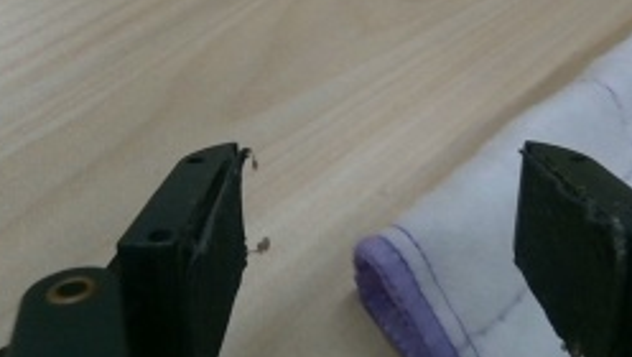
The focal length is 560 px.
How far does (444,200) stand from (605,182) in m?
0.06

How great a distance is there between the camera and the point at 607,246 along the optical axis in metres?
0.07

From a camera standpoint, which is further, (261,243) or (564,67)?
(564,67)

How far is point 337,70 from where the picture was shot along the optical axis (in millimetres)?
177

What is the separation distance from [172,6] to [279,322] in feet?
0.37

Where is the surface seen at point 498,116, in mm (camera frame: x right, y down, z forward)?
(58, -20, 172)

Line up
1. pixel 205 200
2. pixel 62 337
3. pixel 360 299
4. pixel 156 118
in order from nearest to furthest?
pixel 62 337 < pixel 205 200 < pixel 360 299 < pixel 156 118

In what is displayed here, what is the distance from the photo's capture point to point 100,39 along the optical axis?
17.7cm

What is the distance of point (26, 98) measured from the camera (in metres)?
0.17

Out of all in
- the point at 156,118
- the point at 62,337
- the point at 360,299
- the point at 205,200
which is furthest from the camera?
the point at 156,118

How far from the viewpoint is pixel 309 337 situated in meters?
0.14

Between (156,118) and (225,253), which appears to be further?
(156,118)

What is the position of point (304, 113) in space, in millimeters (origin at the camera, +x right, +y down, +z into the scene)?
(-3, -20, 168)

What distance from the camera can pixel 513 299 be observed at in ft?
0.46

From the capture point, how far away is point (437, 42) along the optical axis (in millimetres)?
186

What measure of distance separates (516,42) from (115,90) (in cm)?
13.3

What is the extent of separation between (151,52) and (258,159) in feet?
0.17

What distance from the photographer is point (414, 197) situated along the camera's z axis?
157 mm

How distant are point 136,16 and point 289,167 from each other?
0.08 metres

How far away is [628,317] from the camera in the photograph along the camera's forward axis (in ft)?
0.23

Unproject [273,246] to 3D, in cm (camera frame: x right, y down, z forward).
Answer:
(-1.1, 1.8, 14.8)

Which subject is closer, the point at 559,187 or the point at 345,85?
the point at 559,187
